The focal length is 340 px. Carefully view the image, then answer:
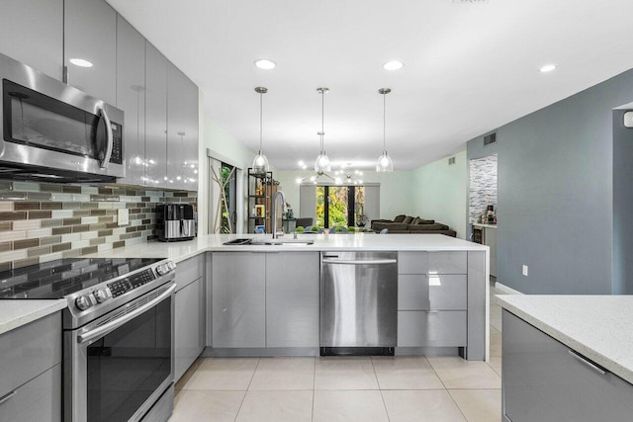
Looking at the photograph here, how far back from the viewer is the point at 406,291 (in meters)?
2.61

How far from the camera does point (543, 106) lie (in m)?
3.91

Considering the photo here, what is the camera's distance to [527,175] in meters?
4.37

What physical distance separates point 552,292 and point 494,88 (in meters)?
2.38

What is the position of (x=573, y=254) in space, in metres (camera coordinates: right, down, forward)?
(2.67, 0.45, 3.56)

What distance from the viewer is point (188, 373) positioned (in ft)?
8.03

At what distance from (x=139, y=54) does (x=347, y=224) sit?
367 inches

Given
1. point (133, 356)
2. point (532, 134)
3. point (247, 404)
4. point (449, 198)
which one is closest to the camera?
point (133, 356)

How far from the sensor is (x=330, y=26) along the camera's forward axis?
2.11m

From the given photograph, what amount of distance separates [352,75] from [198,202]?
5.87 ft

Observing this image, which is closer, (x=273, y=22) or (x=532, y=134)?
(x=273, y=22)

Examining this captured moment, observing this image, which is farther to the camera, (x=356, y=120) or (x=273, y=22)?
(x=356, y=120)

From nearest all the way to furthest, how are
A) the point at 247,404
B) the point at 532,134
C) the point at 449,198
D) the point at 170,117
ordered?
the point at 247,404
the point at 170,117
the point at 532,134
the point at 449,198

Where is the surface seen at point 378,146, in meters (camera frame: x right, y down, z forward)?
(1.16, -1.20, 6.39)

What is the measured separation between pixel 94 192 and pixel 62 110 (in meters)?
0.87

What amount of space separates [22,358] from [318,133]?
4608mm

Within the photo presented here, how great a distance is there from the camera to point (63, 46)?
152 cm

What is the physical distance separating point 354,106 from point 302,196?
7306 mm

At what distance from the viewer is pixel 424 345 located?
2.61 metres

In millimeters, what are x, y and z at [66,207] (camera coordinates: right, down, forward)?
(-1403, -22, 1918)

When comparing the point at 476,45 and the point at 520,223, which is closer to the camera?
the point at 476,45

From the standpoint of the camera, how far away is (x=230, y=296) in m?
2.62

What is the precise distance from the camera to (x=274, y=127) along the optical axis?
489 centimetres
